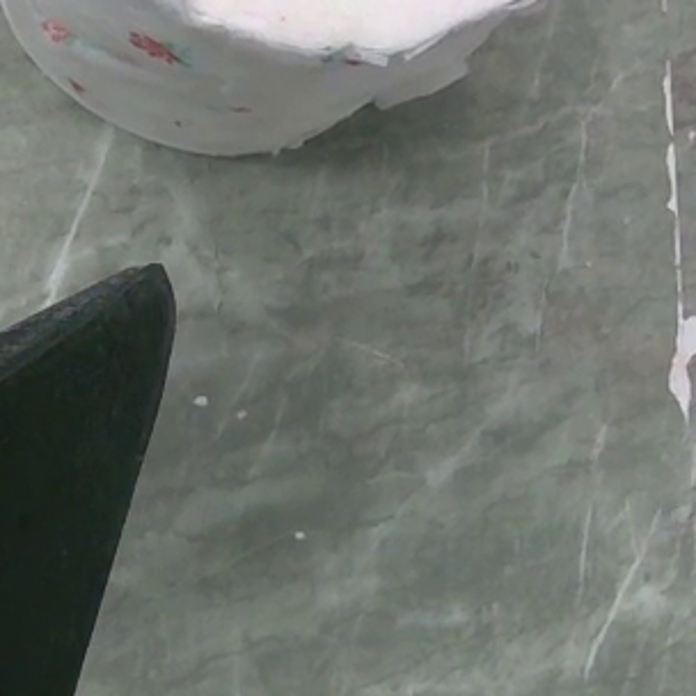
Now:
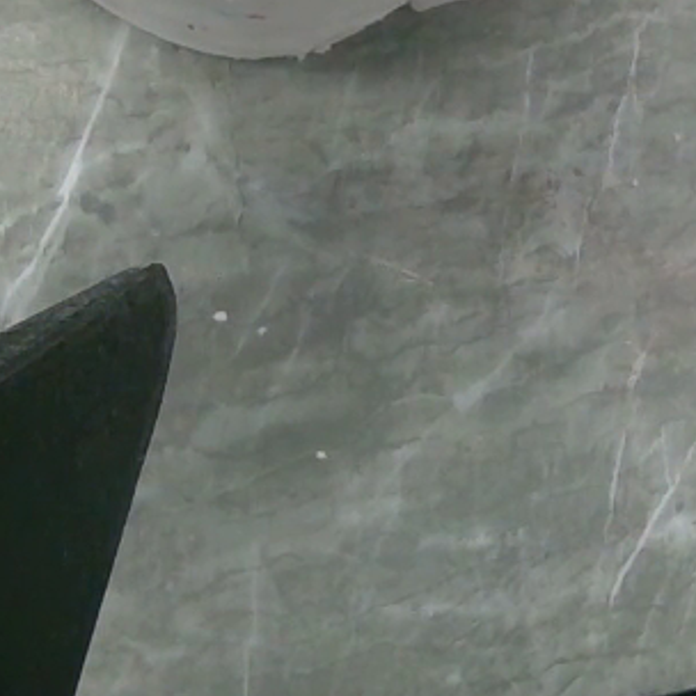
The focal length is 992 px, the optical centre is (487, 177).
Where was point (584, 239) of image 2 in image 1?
[544, 318]
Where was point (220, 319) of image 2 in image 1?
[201, 403]
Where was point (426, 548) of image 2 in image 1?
[404, 626]
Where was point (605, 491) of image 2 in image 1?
[575, 563]
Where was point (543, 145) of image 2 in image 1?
[502, 230]
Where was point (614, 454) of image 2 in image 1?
[582, 526]
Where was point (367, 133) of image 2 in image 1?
[337, 223]
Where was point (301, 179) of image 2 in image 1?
[276, 268]
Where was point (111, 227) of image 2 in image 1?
hidden
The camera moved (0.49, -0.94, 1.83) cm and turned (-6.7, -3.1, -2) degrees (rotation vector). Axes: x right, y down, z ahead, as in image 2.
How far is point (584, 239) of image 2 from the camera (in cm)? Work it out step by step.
In image 1: (544, 318)
Lens distortion: small
With the camera's turn undone = (544, 318) rotated by (6.7, 3.1, 2) degrees = (594, 204)
Disparity in y = 204 - 239 = -35 px
Pixels from centre = 204 - 177 = 27 px
Depth = (focal length · move down - pixels from centre · move ahead) / disparity = (992 · (-0.94) - 27 · 1.83) / (-35) = (-932.48 - 49.41) / (-35) = -981.89 / (-35) = 28.1 cm
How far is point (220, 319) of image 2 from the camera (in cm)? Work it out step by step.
In image 1: (201, 403)
Lens distortion: small
With the camera's turn undone = (201, 403) rotated by (6.7, 3.1, 2) degrees = (258, 273)
Disparity in y = 273 - 319 = -46 px
Pixels from centre = 273 - 177 = 96 px
Depth = (focal length · move down - pixels from centre · move ahead) / disparity = (992 · (-0.94) - 96 · 1.83) / (-46) = (-932.48 - 175.68) / (-46) = -1108.16 / (-46) = 24.1 cm
